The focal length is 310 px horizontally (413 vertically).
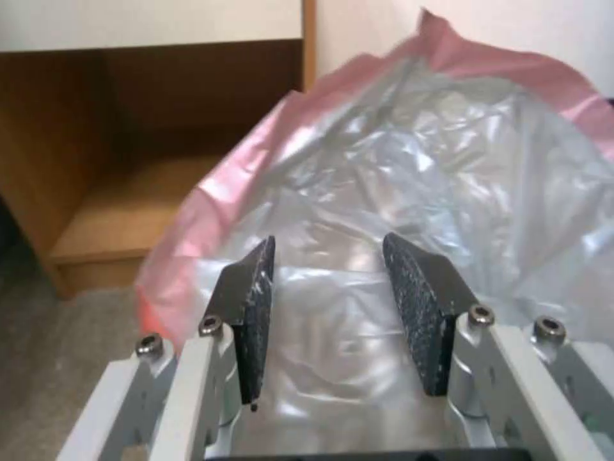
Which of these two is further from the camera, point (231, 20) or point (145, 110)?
point (145, 110)

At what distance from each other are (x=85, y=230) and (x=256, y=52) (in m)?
0.404

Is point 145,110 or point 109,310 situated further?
point 145,110

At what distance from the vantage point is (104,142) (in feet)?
1.935

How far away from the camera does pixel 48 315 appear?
1.512 ft

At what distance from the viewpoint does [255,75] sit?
66.8 centimetres

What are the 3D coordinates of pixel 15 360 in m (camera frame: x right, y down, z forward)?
(-0.391, 0.128, 0.417)

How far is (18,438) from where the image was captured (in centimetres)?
36.2

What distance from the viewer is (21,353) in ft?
1.390

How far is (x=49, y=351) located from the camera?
428 mm

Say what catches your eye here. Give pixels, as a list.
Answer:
- bag (410, 166)

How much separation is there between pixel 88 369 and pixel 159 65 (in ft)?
1.480

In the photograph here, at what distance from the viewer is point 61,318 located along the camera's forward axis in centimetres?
45.9

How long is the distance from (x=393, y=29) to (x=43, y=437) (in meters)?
0.760

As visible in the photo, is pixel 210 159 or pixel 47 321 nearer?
pixel 47 321

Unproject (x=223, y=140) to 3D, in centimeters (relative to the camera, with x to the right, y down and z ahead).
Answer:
(-17.2, -14.7, 65.6)

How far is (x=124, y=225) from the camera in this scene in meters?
0.501

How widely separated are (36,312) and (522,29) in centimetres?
98.2
